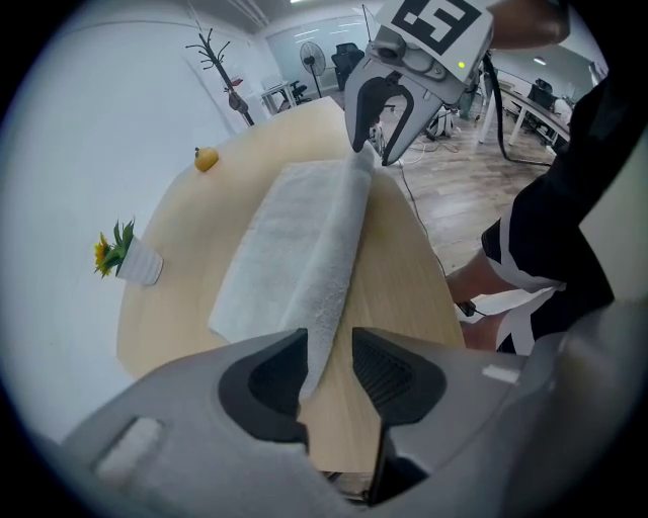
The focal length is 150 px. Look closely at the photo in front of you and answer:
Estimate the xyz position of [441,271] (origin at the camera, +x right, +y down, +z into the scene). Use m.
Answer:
(0.115, 0.016, 0.129)

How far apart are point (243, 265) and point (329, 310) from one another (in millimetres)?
133

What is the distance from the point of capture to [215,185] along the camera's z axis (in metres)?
0.347

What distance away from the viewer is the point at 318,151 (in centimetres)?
27.2

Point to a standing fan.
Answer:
[309, 62]

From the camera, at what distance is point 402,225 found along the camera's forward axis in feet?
0.527

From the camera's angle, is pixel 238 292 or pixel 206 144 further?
pixel 206 144

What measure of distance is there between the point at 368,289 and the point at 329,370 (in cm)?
8.4

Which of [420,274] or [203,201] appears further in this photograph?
[203,201]

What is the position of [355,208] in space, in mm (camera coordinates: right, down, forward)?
(34, -53, 168)

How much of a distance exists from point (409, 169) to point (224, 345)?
164.4 centimetres

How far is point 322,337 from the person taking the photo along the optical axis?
0.418 feet

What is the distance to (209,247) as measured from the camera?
0.773 feet

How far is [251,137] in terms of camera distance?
462mm

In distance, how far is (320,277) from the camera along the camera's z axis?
146mm

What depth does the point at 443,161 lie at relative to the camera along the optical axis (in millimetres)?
1150

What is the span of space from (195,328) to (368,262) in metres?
0.257

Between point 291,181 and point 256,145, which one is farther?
point 256,145
